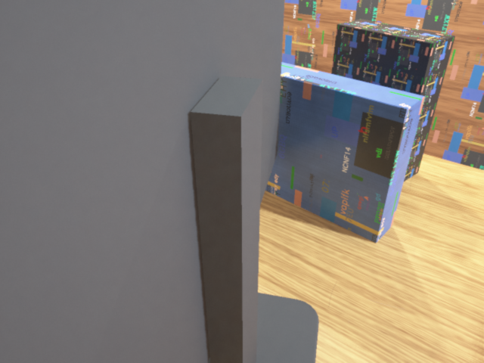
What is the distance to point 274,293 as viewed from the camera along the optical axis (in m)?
0.459

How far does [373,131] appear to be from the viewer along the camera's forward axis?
18.30 inches

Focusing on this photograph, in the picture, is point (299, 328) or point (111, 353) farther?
point (299, 328)

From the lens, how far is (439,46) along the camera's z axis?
0.540 metres

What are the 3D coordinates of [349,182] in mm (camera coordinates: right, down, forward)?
(139, 1, 518)

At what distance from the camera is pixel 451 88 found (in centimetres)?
97.6

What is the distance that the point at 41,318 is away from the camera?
0.344 ft

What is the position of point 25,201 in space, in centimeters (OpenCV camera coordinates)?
(-5.1, 0.5, 9.4)

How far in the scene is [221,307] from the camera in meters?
0.264

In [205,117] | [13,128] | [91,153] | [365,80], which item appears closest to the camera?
[13,128]

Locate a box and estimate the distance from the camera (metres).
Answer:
(343,148), 0.502 metres

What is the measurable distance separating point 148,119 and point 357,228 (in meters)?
0.440

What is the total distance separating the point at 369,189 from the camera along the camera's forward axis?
50.1 centimetres

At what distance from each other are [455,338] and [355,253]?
0.474 feet

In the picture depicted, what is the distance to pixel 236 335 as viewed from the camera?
0.277 meters

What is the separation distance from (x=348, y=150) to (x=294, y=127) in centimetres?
8.2

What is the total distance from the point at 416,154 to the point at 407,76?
0.444 feet

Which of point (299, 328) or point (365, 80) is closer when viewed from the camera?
point (299, 328)
